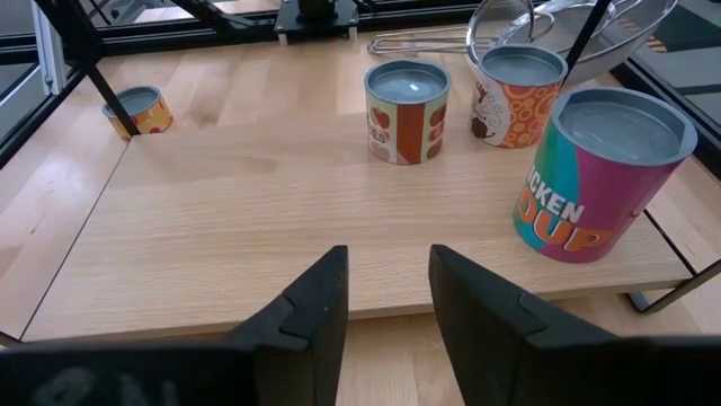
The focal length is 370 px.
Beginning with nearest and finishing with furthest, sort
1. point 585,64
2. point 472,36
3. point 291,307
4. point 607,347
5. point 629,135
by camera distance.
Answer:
point 607,347
point 291,307
point 629,135
point 585,64
point 472,36

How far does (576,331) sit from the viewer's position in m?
0.060

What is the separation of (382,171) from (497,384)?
0.770 ft

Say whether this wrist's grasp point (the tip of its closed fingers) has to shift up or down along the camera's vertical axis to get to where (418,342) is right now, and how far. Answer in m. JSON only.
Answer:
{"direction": "down", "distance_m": 0.074}

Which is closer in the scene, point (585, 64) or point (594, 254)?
point (594, 254)

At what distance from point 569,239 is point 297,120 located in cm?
24.7

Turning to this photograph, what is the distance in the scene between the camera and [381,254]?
243mm

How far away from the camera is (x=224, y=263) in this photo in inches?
9.64

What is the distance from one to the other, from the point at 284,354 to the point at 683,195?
401mm

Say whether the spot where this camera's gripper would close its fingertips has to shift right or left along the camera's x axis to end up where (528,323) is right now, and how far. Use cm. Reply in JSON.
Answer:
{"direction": "right", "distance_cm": 1.8}

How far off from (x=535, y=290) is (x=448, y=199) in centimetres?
8.6

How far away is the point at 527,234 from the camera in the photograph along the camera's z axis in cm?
23.8

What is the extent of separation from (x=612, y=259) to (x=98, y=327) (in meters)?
0.320

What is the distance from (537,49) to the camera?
295 millimetres

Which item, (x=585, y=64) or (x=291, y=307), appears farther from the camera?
(x=585, y=64)

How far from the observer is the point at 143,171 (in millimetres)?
313

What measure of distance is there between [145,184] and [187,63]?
1.043ft

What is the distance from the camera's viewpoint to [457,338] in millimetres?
85

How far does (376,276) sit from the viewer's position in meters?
0.231

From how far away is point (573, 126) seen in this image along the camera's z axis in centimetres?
19.6

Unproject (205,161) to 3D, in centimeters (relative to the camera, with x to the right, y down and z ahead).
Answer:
(-13.4, -3.7, 31.7)

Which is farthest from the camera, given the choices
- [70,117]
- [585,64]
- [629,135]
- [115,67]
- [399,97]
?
[115,67]

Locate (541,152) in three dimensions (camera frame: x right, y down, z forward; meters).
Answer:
(0.103, -0.030, 0.208)

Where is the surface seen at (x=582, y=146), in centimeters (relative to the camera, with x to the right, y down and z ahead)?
(10.7, -2.8, 17.5)

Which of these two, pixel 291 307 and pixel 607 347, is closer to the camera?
pixel 607 347

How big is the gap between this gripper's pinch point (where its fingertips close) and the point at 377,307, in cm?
11.7

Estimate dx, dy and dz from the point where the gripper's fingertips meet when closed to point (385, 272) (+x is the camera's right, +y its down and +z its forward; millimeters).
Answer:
(6, 24, 124)
